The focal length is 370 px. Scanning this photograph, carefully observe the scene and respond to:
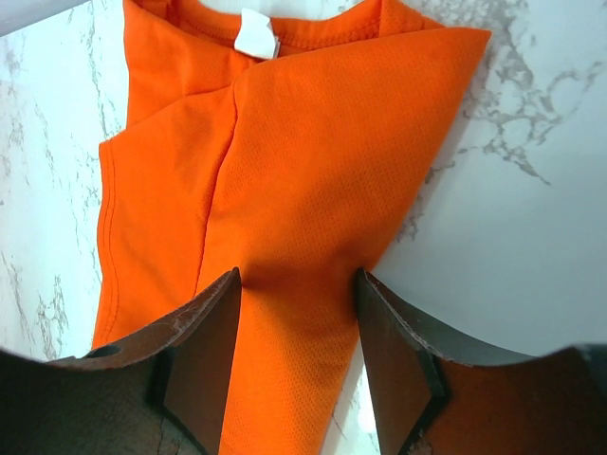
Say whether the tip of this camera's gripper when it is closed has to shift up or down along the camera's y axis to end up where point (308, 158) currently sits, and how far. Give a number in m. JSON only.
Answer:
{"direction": "up", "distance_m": 0.048}

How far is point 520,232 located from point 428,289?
0.121ft

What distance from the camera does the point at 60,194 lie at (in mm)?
315

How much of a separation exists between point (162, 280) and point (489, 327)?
174 millimetres

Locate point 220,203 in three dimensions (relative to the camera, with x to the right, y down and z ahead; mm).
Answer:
(-38, -12, 172)

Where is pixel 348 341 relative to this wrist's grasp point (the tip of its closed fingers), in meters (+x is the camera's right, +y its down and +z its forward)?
(0.021, 0.025, 0.001)

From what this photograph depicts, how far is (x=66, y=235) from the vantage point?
1.021ft

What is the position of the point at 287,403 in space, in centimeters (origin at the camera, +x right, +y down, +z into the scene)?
(-0.6, 7.3, 15.4)

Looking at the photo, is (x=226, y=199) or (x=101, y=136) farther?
(x=101, y=136)

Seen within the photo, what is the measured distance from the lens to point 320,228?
14.1 centimetres

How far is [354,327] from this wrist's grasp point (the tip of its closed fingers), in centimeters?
3.0

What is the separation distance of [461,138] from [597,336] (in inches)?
2.92

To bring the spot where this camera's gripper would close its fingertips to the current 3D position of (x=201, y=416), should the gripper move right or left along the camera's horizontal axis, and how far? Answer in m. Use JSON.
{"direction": "left", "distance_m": 0.023}

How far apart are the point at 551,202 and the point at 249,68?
0.127 metres

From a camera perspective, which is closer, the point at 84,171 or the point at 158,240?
the point at 158,240

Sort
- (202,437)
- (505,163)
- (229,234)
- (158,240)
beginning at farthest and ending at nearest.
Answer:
(158,240) > (229,234) > (505,163) > (202,437)

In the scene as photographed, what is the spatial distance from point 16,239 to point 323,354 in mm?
384

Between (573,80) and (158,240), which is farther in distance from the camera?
(158,240)

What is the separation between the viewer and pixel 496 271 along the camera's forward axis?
125 mm

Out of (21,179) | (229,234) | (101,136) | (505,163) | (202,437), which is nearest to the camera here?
(202,437)

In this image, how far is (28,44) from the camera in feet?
1.108

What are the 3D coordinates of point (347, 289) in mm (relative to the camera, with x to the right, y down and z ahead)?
(18, 24, 147)

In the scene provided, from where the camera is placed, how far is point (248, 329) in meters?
0.159

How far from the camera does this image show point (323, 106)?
14.3cm

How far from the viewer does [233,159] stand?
164 millimetres

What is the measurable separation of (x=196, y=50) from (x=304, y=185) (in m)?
0.100

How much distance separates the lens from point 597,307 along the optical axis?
0.359 ft
